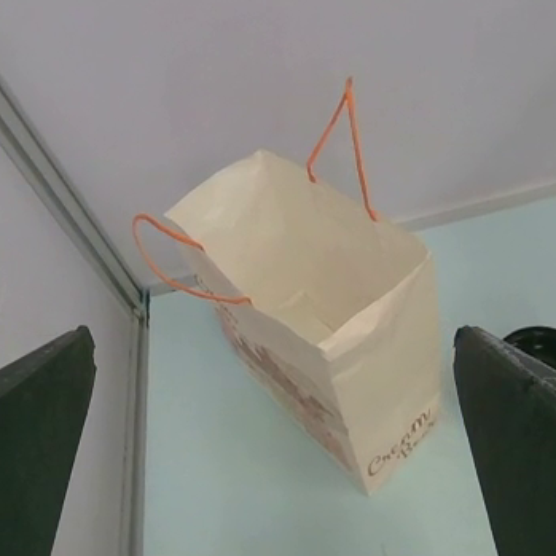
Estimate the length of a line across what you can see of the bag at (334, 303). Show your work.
Actual size ≈ 31.8 cm
Edge pixels: (242, 161), (421, 438)
Apparent size = sqrt((421 - 242)^2 + (438 - 161)^2) = 330 px
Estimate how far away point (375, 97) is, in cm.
68.9
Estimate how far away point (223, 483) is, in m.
0.663
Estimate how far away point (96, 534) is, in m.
0.636
